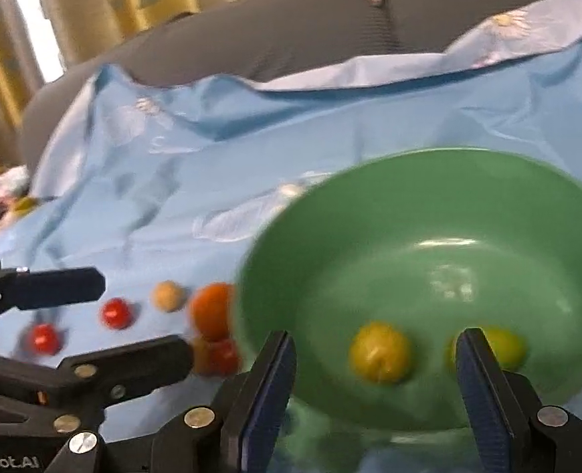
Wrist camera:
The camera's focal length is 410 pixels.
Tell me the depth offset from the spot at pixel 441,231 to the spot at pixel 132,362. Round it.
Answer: -0.15 m, approximately.
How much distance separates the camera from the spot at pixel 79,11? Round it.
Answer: I'd estimate 0.92 m.
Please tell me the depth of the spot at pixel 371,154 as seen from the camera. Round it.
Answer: About 0.43 m from the camera.
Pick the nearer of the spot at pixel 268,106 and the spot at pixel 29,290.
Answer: That's the spot at pixel 29,290.
